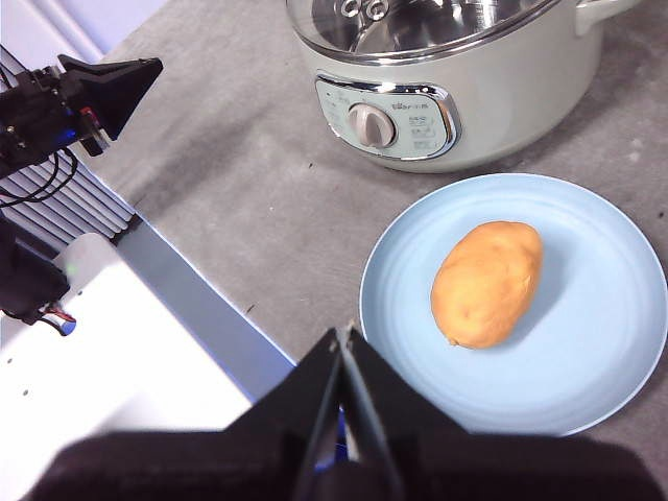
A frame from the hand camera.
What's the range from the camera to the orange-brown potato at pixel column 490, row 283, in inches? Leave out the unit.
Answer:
11.6
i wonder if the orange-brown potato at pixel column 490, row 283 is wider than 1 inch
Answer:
yes
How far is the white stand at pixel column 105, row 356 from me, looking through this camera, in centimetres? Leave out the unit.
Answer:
43.9
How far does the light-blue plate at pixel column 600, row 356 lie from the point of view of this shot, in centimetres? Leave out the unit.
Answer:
30.3
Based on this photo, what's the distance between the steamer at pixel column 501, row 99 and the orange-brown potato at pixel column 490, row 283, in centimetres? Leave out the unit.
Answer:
13.3
